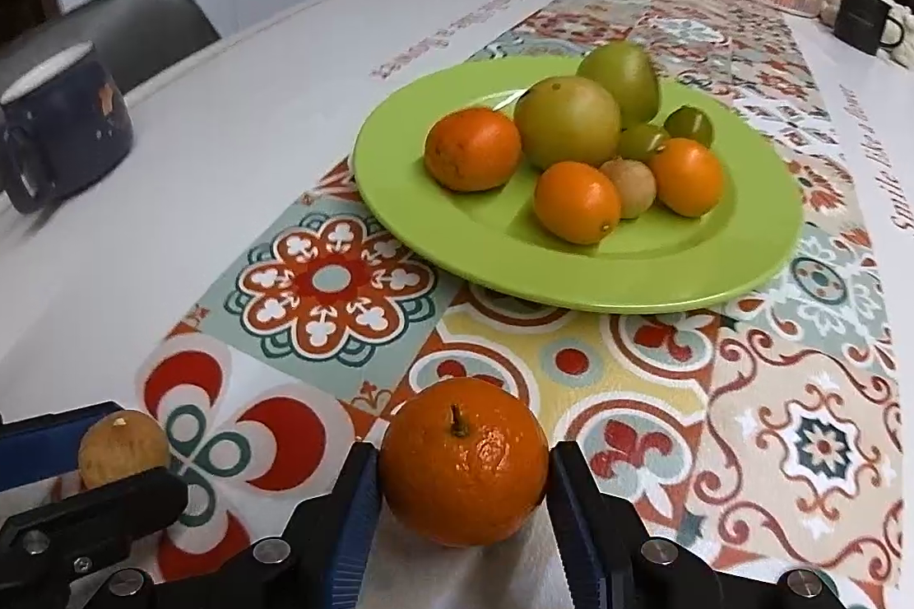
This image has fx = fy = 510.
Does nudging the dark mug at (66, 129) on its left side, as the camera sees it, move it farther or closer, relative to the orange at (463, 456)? Closer
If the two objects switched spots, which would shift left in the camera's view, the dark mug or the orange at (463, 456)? The orange
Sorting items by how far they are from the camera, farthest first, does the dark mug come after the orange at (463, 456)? No
